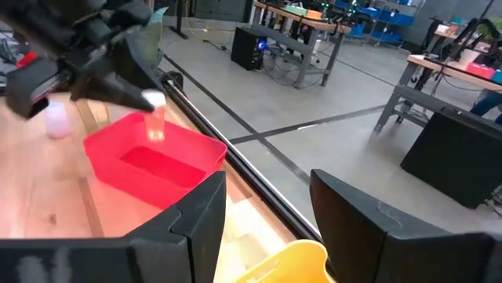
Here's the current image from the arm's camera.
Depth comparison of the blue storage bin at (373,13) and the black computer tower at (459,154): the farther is the blue storage bin.
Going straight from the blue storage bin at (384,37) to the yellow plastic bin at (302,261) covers 6.409 meters.
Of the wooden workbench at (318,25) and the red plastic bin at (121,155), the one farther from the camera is the wooden workbench.
